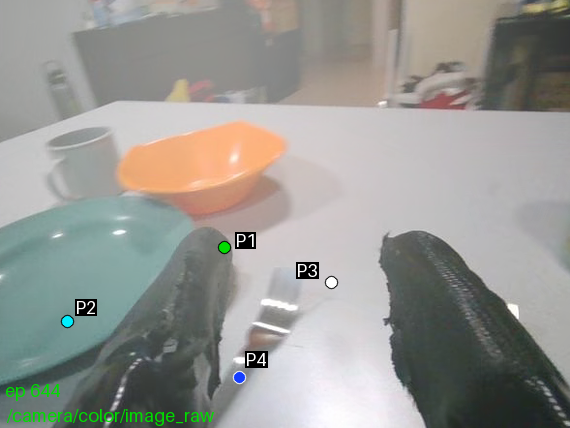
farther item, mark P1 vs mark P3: mark P3
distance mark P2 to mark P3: 204 mm
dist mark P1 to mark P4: 179 mm
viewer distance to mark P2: 295 mm
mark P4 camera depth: 243 mm
